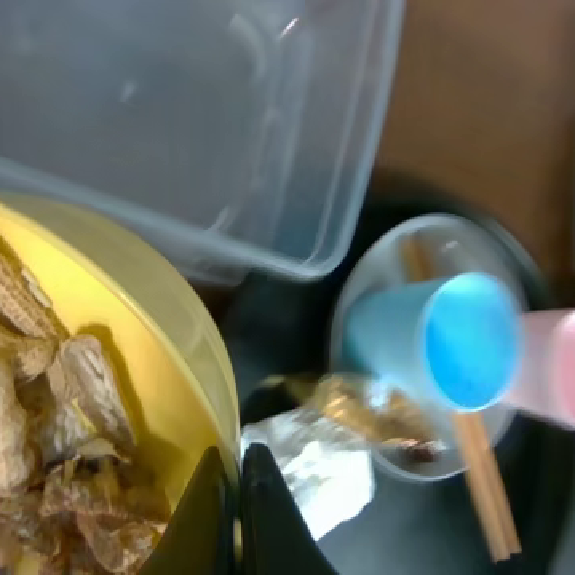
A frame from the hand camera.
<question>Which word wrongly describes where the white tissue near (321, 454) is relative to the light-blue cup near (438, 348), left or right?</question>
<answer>right</answer>
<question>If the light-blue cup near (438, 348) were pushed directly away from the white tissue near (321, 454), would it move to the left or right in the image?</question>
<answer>right</answer>
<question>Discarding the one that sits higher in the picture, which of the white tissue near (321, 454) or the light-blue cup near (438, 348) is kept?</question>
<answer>the white tissue</answer>
